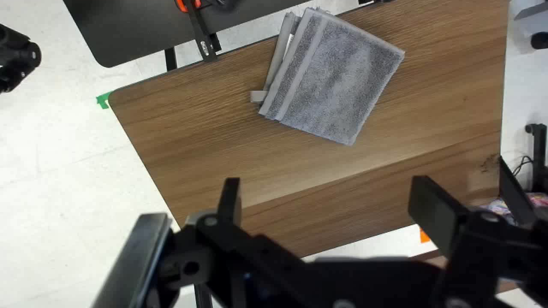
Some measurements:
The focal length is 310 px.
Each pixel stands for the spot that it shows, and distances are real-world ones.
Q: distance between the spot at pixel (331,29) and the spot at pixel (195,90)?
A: About 22.5 cm apart.
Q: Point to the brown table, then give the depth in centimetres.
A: (184,141), 53.3 cm
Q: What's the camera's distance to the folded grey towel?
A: Its depth is about 49.1 cm.
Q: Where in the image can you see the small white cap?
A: I can't find the small white cap in this picture.
